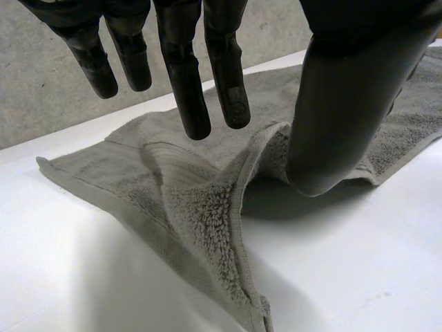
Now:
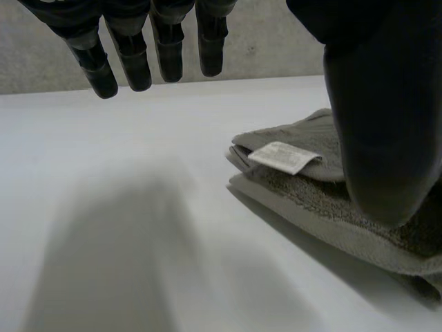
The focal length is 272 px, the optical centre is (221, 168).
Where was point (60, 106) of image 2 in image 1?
[53, 148]
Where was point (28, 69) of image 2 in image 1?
[9, 123]
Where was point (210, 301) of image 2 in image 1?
[258, 246]
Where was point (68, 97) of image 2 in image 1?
[56, 139]
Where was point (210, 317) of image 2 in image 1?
[263, 255]
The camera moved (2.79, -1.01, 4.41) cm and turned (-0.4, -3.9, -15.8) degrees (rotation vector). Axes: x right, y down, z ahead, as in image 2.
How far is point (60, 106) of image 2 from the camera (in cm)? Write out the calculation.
Match in image 1: (53, 148)
Lens distortion: small
With the camera's turn undone = (53, 148) rotated by (0.4, 3.9, 15.8) degrees = (89, 106)
Shift in x = 89 − 60 = 29 px
Pixels from centre = 89 − 221 = -132 px
Depth = (focal length × move right − pixels from centre × move ahead) ÷ shift = (272 × 2.79 − (-132) × 4.41) ÷ 29 = (758.88 − (-582.12)) ÷ 29 = 1341 ÷ 29 = 46.2 cm
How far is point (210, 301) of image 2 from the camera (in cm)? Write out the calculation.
Match in image 1: (258, 246)
Lens distortion: small
With the camera's turn undone = (258, 246) rotated by (0.4, 3.9, 15.8) degrees = (254, 254)
Shift in y = 254 − 301 = -47 px
Pixels from centre = 254 − 168 = 86 px
Depth = (focal length × move down − pixels from centre × move ahead) ÷ shift = (272 × (-1.01) − 86 × 4.41) ÷ (-47) = (-274.72 − 379.26) ÷ (-47) = -653.98 ÷ (-47) = 13.9 cm
